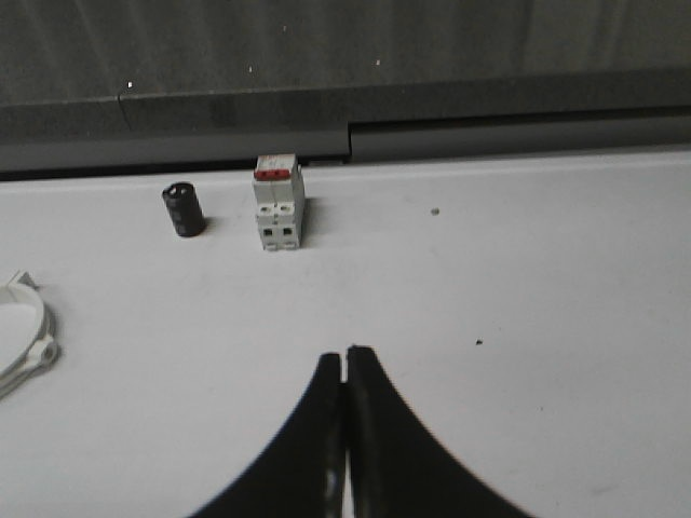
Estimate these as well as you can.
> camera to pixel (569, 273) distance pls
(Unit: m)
0.447 m.
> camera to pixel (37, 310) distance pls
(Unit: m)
0.450 m.
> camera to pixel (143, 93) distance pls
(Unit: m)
0.537 m.
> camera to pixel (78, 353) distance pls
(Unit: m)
0.424 m.
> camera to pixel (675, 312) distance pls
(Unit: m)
0.408 m.
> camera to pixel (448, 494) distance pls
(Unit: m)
0.064 m.
